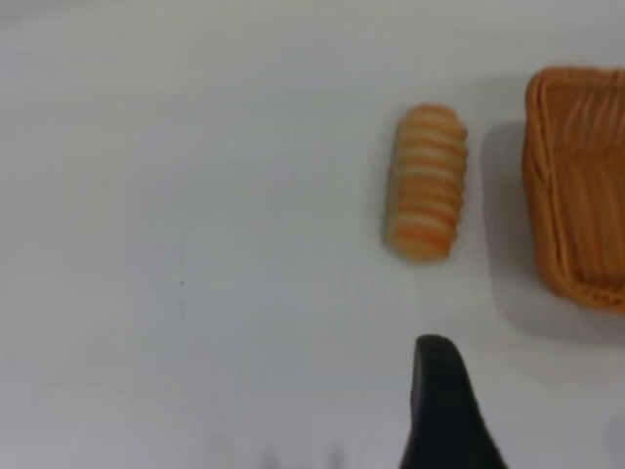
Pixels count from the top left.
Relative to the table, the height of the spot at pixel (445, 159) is 39 millimeters.
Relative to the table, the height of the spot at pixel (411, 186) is 38 millimeters.
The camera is 476 millimeters above the table.
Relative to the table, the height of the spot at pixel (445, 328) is 0 millimeters.
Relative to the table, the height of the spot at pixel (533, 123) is 89 millimeters.
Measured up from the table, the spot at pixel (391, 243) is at 19 millimeters.
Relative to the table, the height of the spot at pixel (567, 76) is 85 millimeters.
